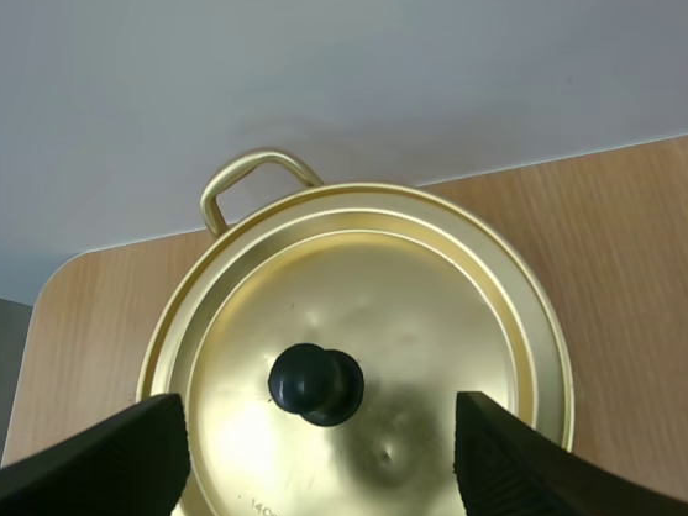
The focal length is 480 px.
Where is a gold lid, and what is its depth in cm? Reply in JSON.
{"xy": [388, 316], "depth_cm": 18.5}
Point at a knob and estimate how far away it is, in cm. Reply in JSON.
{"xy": [318, 382], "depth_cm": 15.4}
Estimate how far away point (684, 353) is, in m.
0.213
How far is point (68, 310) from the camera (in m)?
0.345
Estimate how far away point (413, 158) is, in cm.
26.0
